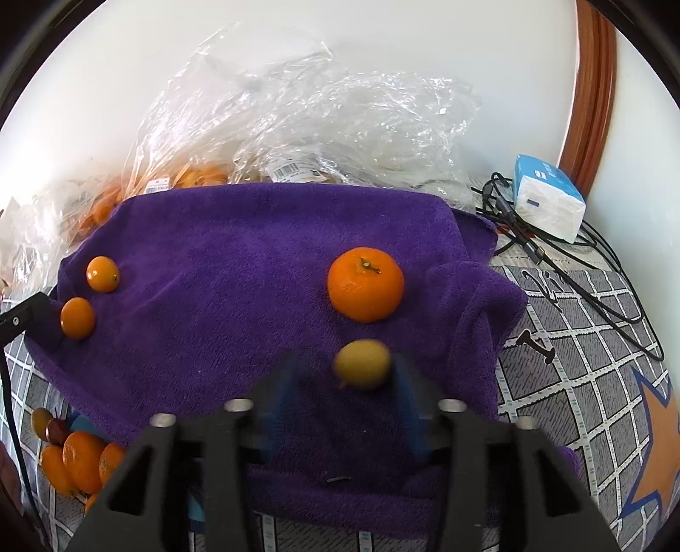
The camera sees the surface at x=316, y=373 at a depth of 4.9 in.
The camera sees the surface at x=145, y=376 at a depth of 4.6 in.
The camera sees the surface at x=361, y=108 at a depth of 9.0 in.
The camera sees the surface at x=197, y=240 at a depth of 7.9 in.
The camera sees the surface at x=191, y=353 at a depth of 5.1 in.
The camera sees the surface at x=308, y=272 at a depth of 6.8 in.
